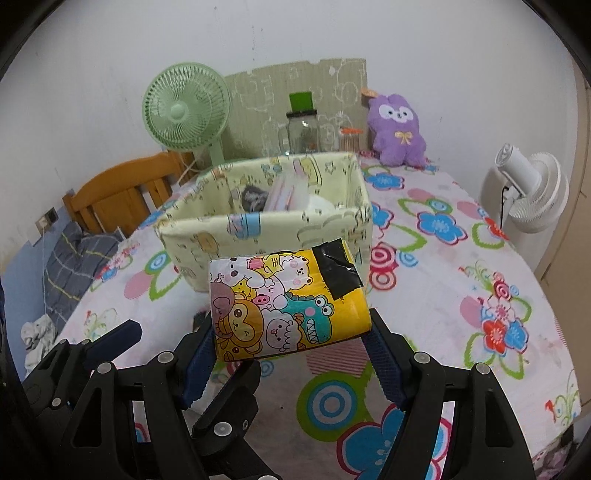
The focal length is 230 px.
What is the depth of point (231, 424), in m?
0.068
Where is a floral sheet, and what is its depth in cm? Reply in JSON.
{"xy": [450, 284], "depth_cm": 20.2}
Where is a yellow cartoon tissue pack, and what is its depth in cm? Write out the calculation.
Position in the image: (282, 302)
Edge pixels: (279, 251), (296, 351)
Size in pixels = √((296 - 279)² + (351 - 251)²) = 101 px
True size ≈ 4.8 cm
Depth = focal length · true size / size in pixels = 230 · 4.8 / 101 = 10.9 cm
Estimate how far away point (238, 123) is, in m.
0.583
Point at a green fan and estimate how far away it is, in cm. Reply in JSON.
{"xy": [187, 99], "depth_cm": 34.7}
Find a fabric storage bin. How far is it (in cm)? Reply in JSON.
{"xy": [206, 225], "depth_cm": 17.3}
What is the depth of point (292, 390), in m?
0.154
